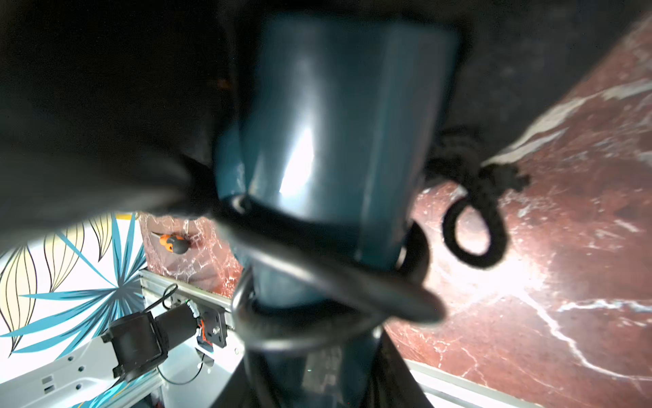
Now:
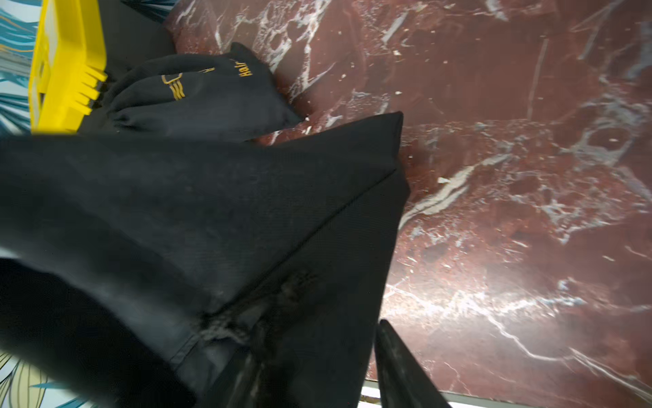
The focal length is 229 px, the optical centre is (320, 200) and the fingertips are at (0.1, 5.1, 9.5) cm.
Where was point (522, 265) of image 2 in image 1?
[618, 255]
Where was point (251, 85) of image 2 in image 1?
out of view
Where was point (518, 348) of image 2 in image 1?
[572, 353]
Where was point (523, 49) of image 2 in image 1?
out of view
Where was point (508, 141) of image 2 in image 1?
out of view
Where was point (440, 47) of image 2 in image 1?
out of view
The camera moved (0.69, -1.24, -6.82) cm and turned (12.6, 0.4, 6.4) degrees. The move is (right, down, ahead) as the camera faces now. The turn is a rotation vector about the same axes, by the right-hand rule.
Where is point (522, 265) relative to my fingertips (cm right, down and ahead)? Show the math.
In image 1: (618, 255)
Lens distortion: small
With the camera's turn undone = (618, 255) rotated by (-12.6, -0.4, -6.4) degrees = (640, 274)
Shift in x = 640 - 522 = 118 px
Pixels from centre = 640 - 320 = 320 px
Depth = (focal length × move right - pixels from centre × move ahead) / shift = (229 × 0.69 - 320 × (-6.82)) / 118 = (158.01 - (-2182.4)) / 118 = 2340.41 / 118 = 19.8 cm
Right of the camera ≈ 17.5 cm
Down from the camera ≈ 5.2 cm
From the fingertips = (right, down, depth) - fingertips = (17.5, 5.2, 19.8) - (0.1, 5.1, 9.5) = (17.4, 0.1, 10.3) cm
Between the fingers? no
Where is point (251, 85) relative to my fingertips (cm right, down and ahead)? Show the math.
In image 1: out of view, so can't triangulate
Estimated depth ≈ 27.5 cm
Right of the camera ≈ -8.3 cm
Down from the camera ≈ -12.9 cm
From the fingertips = (right, down, depth) - fingertips = (-8.3, -12.9, 27.5) - (0.1, 5.1, 9.5) = (-8.4, -18.0, 18.0) cm
Between the fingers? no
